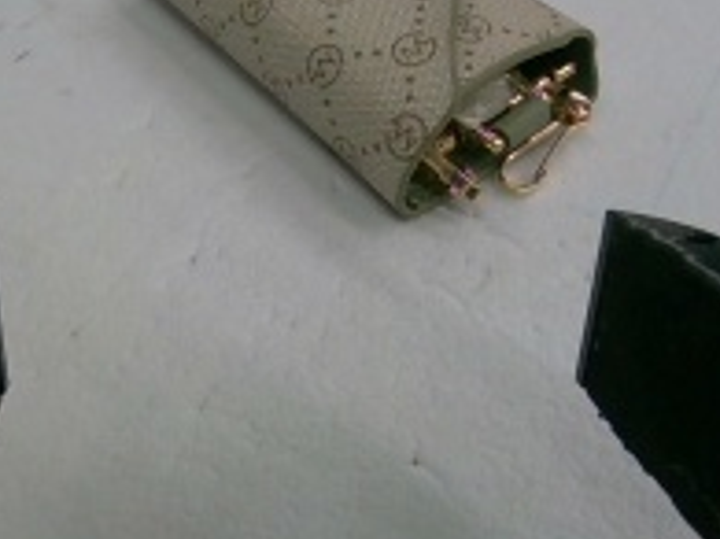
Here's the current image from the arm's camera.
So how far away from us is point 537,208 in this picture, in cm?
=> 17.7 centimeters
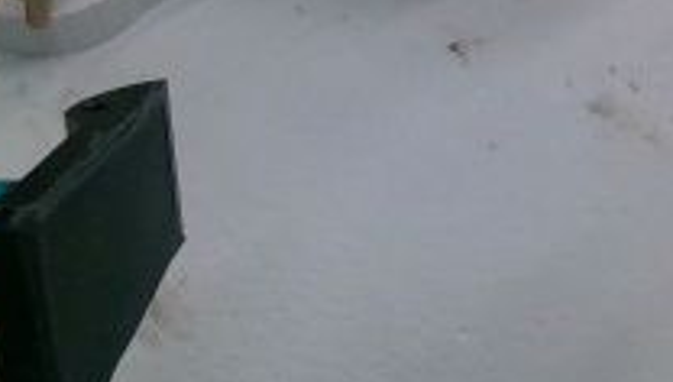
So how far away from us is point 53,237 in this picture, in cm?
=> 7.3 centimeters
